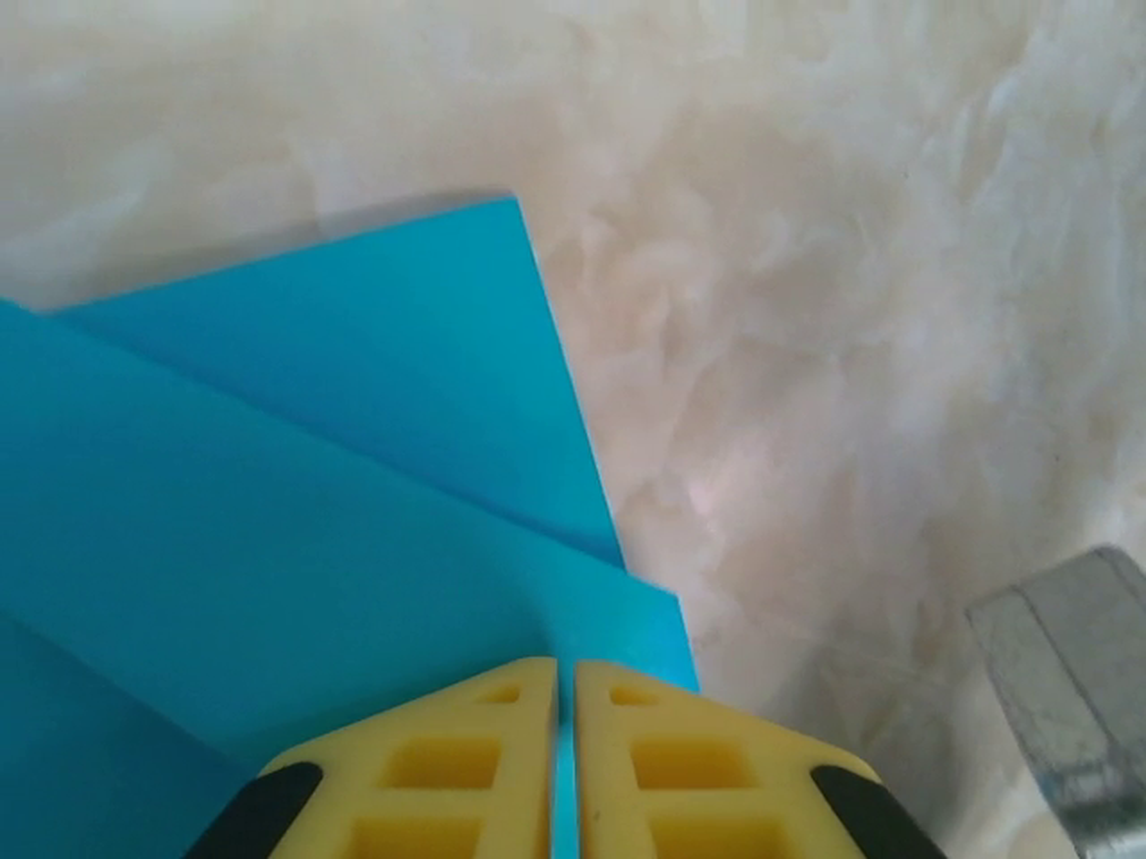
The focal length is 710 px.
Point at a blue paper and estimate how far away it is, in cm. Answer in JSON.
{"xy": [400, 340], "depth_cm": 8.9}
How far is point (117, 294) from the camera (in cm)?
7.4
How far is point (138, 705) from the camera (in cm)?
7.5
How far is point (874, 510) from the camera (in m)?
0.149
